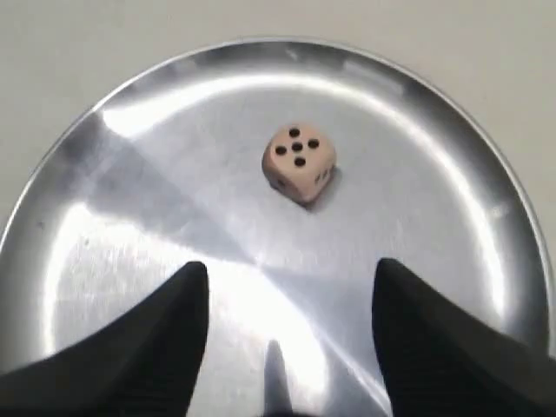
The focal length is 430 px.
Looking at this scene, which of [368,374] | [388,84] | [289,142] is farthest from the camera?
[388,84]

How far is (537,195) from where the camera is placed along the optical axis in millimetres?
222

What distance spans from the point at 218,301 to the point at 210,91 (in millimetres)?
126

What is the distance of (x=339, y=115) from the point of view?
247mm

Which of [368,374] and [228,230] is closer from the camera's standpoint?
[368,374]

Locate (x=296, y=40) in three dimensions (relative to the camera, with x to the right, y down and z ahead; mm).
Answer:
(12, -92, 261)

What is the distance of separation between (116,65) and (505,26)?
24.7cm

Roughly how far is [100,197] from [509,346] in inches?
8.35

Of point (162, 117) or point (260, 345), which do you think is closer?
point (260, 345)

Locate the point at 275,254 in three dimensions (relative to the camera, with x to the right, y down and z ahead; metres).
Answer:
(-0.001, 0.032, 0.217)

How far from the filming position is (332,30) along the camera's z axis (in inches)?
10.94

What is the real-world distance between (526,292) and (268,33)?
207mm

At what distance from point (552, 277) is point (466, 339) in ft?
0.476

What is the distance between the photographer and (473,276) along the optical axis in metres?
0.202

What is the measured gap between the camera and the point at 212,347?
200 millimetres

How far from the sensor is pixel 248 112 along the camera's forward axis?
25.3 centimetres

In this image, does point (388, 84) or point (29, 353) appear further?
point (388, 84)

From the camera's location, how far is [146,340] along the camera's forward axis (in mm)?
74

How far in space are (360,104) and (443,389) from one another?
19.5cm

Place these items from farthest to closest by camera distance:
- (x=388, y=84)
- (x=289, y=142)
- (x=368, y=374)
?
(x=388, y=84), (x=289, y=142), (x=368, y=374)

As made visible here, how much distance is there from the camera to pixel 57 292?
0.702ft

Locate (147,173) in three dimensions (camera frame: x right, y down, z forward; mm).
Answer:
(-73, -10, 240)

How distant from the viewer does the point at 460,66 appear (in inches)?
10.17
